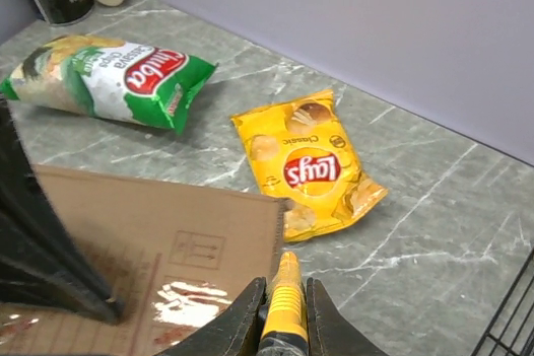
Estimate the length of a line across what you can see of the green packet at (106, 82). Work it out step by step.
True size ≈ 11.7 cm
Opposite edges: (100, 117), (115, 38)
Size in the image = sqrt((115 - 100)^2 + (117 - 38)^2) = 80 px
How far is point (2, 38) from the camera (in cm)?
68.0
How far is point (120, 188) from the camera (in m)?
0.26
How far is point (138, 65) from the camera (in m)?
0.54
